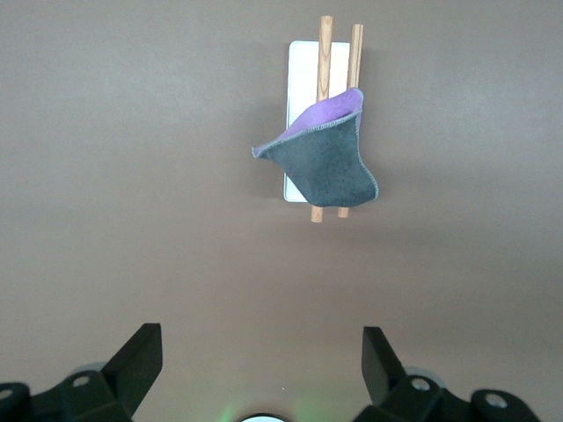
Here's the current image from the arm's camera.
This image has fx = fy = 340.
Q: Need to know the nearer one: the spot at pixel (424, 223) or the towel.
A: the towel
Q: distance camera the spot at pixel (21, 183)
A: 21.2 inches
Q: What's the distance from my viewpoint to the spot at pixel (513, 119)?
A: 21.2 inches
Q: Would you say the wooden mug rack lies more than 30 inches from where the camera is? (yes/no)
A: no wooden mug rack in view
